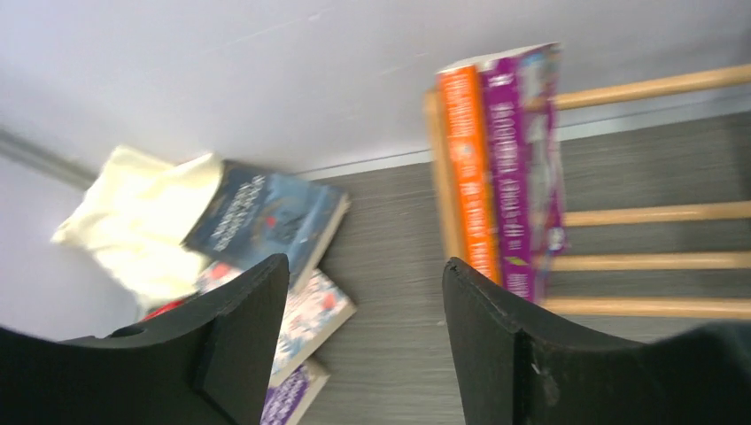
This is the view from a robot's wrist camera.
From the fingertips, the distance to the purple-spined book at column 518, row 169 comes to 15.4 cm.
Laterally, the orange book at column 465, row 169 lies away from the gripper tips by 6.9 cm to the right.
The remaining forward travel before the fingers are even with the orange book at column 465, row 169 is 11.3 cm.
